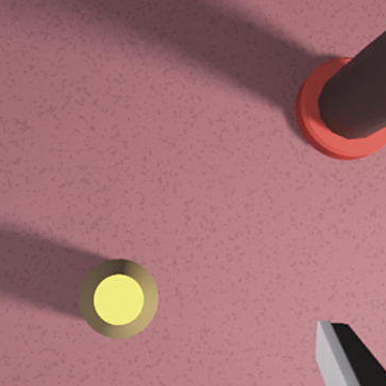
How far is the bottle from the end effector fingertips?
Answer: about 27.7 cm
